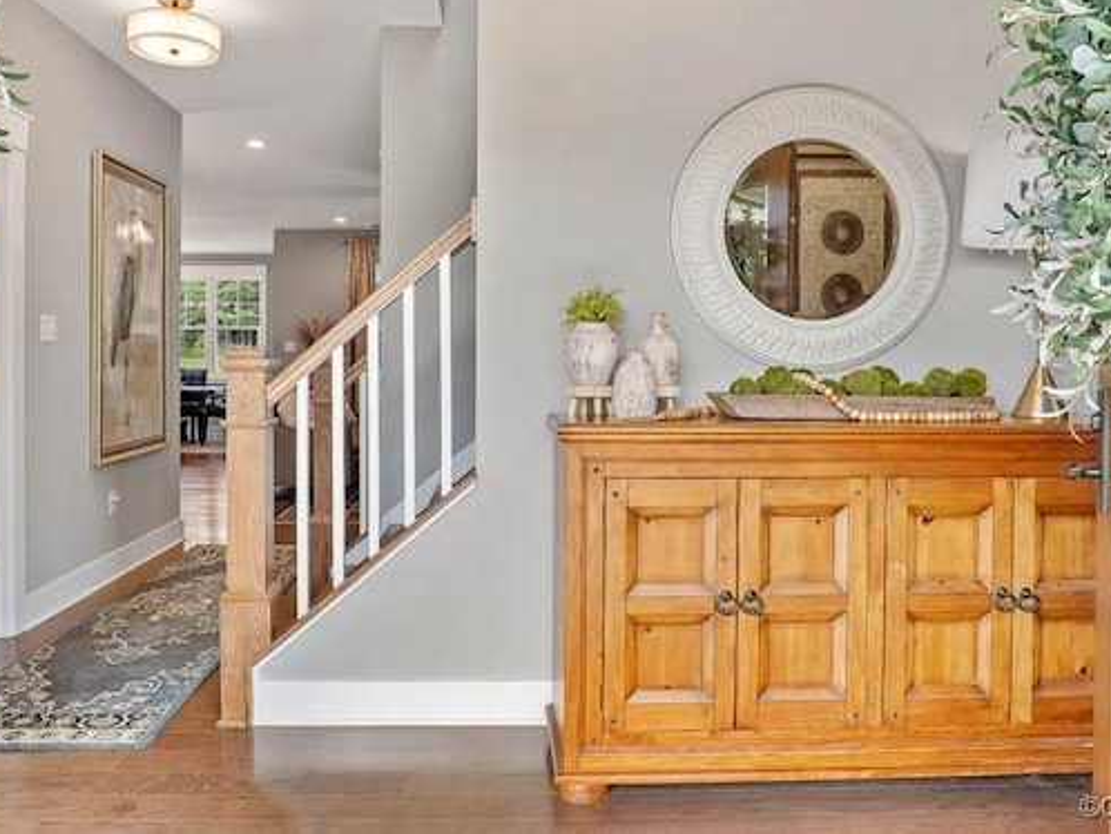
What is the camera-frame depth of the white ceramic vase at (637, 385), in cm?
228.3
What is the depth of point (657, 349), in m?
2.39
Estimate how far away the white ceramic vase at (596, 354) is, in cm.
235.7
